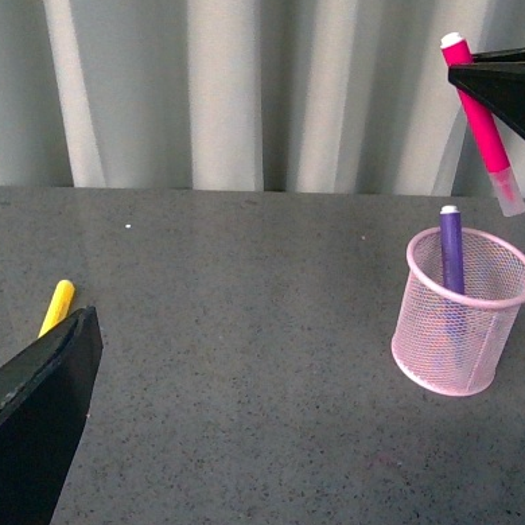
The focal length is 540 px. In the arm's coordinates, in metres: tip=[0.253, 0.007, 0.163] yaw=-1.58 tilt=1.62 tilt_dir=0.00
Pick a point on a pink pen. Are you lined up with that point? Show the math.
Pink pen: pixel (455, 47)
Spot straight below the gripper: below the picture
Gap right in the picture ≈ 0.100 m
Gap up in the picture ≈ 0.233 m
Picture right, in the arm's axes = (cos(yaw), sin(yaw)) = (cos(-1.58), sin(-1.58)) = (-0.009, -1.000)
Picture up, in the arm's axes = (-sin(yaw), cos(yaw)) = (1.000, -0.009)
Move = gap right × picture right + gap up × picture up = 0.100 × (-0.009, -1.000) + 0.233 × (1.000, -0.009) = (0.232, -0.102) m
Goal = tip + move = (0.253, 0.007) + (0.232, -0.102) = (0.485, -0.095) m
Distance to move = √(0.232² + (-0.102)²) = 0.253 m
Lined up (within 0.02 m)? 0.253 ≥ 0.02, so no
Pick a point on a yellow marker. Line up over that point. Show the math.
Yellow marker: pixel (63, 292)
Spot straight below the gripper: below the picture
Gap right in the picture ≈ -0.177 m
Gap up in the picture ≈ 0.304 m
Picture right, in the arm's axes = (cos(yaw), sin(yaw)) = (cos(-1.58), sin(-1.58)) = (-0.009, -1.000)
Picture up, in the arm's axes = (-sin(yaw), cos(yaw)) = (1.000, -0.009)
Move = gap right × picture right + gap up × picture up = -0.177 × (-0.009, -1.000) + 0.304 × (1.000, -0.009) = (0.306, 0.174) m
Goal = tip + move = (0.253, 0.007) + (0.306, 0.174) = (0.559, 0.181) m
Distance to move = √(0.306² + 0.174²) = 0.352 m
Already lined up (within 0.02 m)? 0.352 ≥ 0.02, so no
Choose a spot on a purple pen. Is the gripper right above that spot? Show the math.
Purple pen: pixel (448, 216)
Spot straight below the gripper: below the picture
Gap right in the picture ≈ 0.132 m
Gap up in the picture ≈ 0.273 m
Picture right, in the arm's axes = (cos(yaw), sin(yaw)) = (cos(-1.58), sin(-1.58)) = (-0.009, -1.000)
Picture up, in the arm's axes = (-sin(yaw), cos(yaw)) = (1.000, -0.009)
Move = gap right × picture right + gap up × picture up = 0.132 × (-0.009, -1.000) + 0.273 × (1.000, -0.009) = (0.272, -0.134) m
Goal = tip + move = (0.253, 0.007) + (0.272, -0.134) = (0.525, -0.127) m
Distance to move = √(0.272² + (-0.134)²) = 0.303 m
Lined up (within 0.02 m)? 0.303 ≥ 0.02, so no
